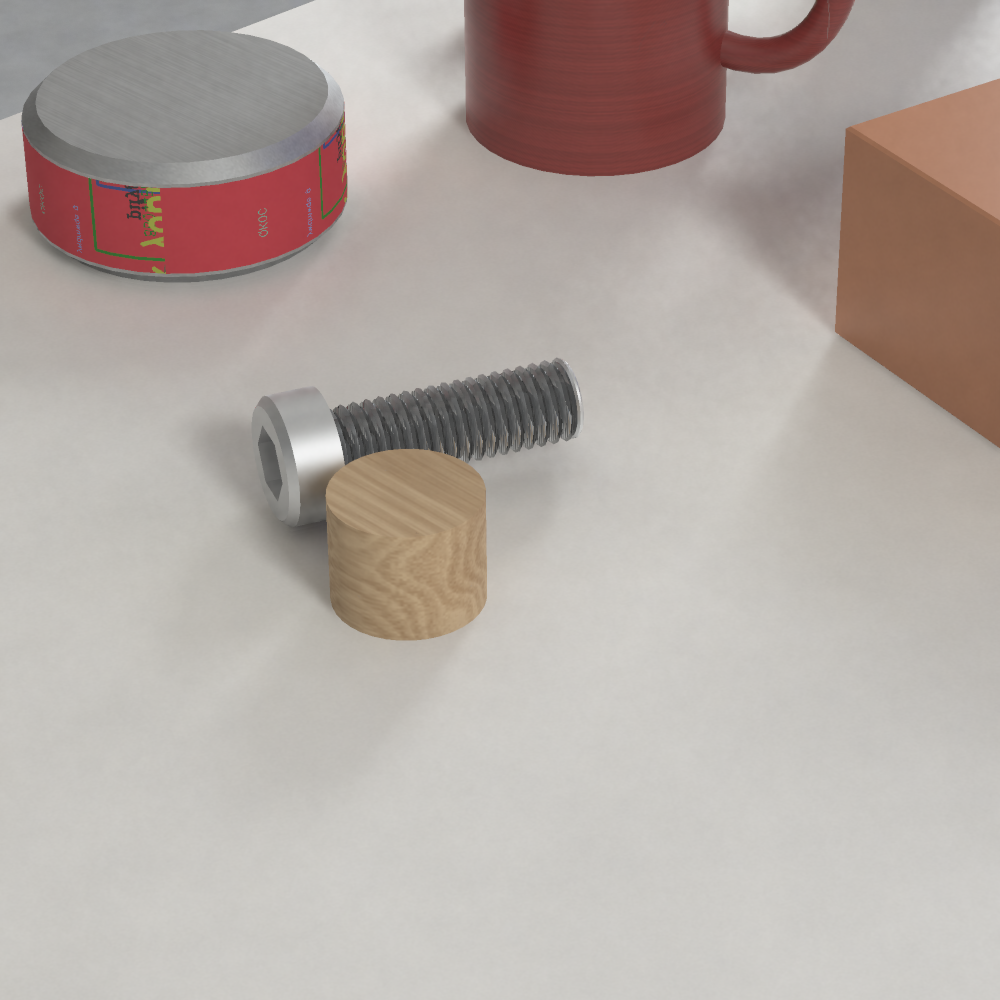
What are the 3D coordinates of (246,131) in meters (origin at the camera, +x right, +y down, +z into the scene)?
(-0.065, -0.095, 0.867)

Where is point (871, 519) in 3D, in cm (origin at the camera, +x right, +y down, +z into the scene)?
(8.6, 0.5, 77.9)

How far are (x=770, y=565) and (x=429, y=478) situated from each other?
82mm

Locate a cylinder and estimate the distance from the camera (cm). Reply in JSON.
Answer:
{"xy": [407, 544], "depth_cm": 72.7}

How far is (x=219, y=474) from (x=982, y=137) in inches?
7.89

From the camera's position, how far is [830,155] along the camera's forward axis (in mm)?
928

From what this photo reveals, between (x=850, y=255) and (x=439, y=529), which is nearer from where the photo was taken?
(x=439, y=529)

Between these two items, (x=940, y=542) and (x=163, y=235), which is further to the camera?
(x=163, y=235)

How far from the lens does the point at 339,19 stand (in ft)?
3.290

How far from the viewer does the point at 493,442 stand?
78.2 centimetres

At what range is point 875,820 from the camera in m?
0.687

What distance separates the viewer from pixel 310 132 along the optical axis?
0.870m

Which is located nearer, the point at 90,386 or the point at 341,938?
the point at 341,938

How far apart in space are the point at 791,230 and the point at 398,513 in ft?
0.664

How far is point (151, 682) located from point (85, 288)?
17.3 cm

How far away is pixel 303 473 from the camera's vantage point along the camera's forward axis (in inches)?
29.89

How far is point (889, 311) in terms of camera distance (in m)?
0.824

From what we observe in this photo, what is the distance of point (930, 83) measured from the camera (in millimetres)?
964

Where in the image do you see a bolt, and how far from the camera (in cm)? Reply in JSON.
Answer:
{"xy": [416, 420], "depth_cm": 77.5}
